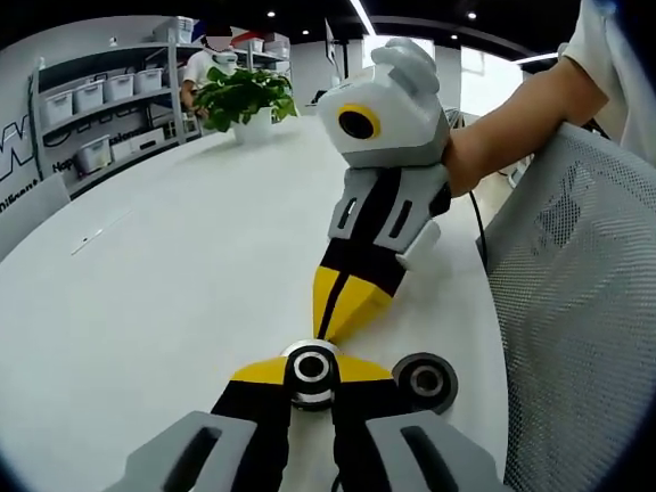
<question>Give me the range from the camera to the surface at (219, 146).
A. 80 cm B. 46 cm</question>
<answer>A</answer>
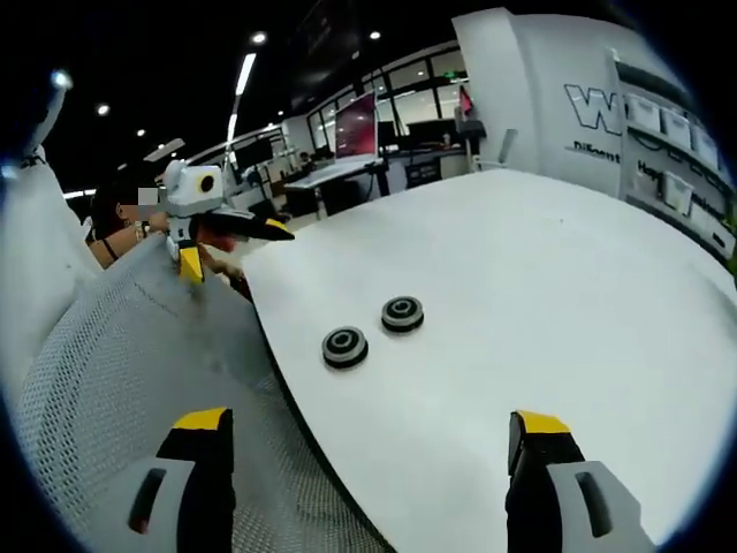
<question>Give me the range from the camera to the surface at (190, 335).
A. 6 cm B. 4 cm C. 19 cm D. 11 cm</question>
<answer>C</answer>
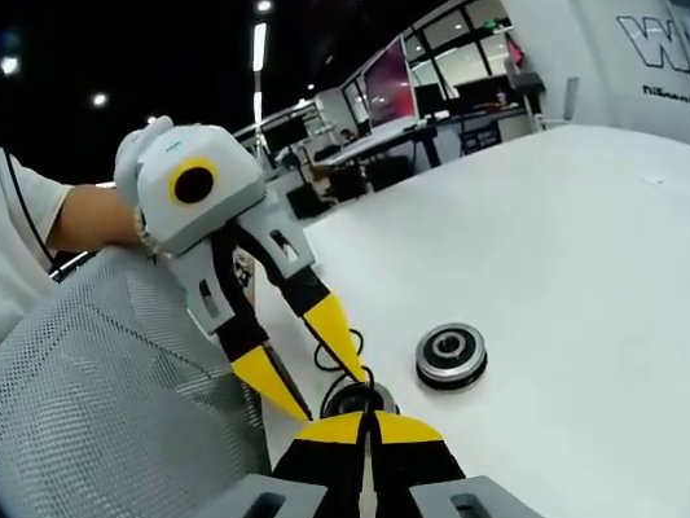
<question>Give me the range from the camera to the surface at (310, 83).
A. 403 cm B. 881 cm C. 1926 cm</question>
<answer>A</answer>
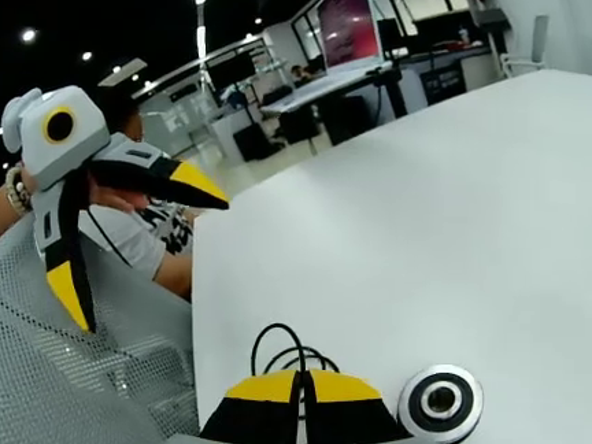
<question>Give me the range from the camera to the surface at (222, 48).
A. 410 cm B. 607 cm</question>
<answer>A</answer>
